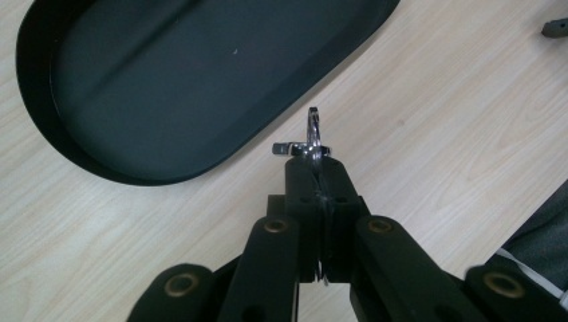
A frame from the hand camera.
Camera distance of the metal key at (311, 137)?
0.122 metres
Need depth of the tray at (40, 126) from the camera.
0.185 metres
Estimate depth: the surface at (430, 14).
0.251 metres
What's the length of the vector from the surface at (544, 236) to the metal key at (311, 137)?
0.401 metres
How far into the scene is the surface at (94, 184), counting from the camera?
0.213 metres
Camera distance of the surface at (339, 58)?
0.238 metres
Find the distance between the surface at (68, 286) and the camera.
0.212 metres
Estimate depth: the surface at (99, 250).
0.215 metres
